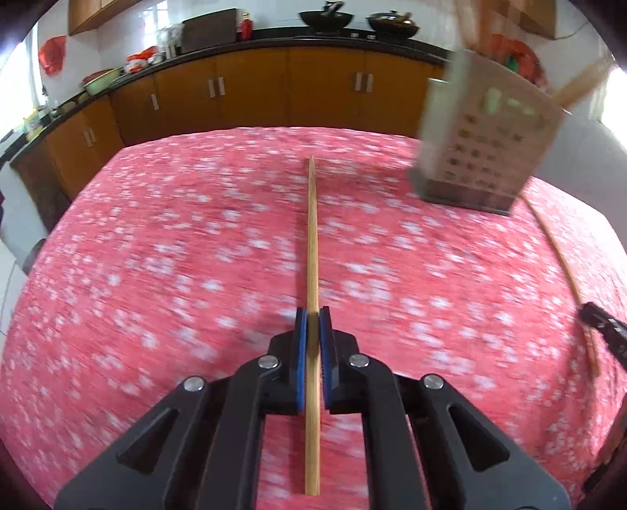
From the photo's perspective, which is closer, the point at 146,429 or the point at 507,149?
the point at 146,429

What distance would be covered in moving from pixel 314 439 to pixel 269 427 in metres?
0.02

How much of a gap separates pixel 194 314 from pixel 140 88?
1524mm

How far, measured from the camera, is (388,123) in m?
1.14

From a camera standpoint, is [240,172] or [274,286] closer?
[274,286]

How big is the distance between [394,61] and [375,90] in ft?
0.66

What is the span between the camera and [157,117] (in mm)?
1019

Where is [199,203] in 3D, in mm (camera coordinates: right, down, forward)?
(-98, -46, 189)

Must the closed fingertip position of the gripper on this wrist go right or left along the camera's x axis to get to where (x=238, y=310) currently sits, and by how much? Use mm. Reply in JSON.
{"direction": "left", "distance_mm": 42}

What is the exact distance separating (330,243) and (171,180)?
0.595 feet

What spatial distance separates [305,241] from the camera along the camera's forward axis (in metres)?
0.17

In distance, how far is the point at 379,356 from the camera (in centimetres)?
11.6

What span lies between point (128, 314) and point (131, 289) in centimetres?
2.0

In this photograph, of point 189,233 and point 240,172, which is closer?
point 189,233

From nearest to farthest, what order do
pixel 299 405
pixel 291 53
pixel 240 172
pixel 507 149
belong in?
pixel 299 405
pixel 507 149
pixel 240 172
pixel 291 53

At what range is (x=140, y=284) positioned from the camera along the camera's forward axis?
13.7cm

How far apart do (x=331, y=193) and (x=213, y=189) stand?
0.11m

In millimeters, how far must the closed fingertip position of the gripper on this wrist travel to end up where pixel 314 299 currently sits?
11

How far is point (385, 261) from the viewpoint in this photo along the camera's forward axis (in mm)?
155

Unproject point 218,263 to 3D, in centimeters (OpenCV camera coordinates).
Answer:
(-6.2, 0.4, 15.1)

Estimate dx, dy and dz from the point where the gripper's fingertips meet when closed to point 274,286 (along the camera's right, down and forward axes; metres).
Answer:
(-0.022, -0.017, 0.011)

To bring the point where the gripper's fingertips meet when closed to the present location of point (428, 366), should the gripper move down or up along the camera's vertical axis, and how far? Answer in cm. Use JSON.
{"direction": "down", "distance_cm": 2.5}

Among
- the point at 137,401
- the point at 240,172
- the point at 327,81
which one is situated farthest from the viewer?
the point at 327,81

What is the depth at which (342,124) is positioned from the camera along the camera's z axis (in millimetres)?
1168

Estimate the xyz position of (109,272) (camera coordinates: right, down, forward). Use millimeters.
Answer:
(-161, 12, 141)

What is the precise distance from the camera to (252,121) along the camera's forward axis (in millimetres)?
1136

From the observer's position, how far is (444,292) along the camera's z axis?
0.14 m
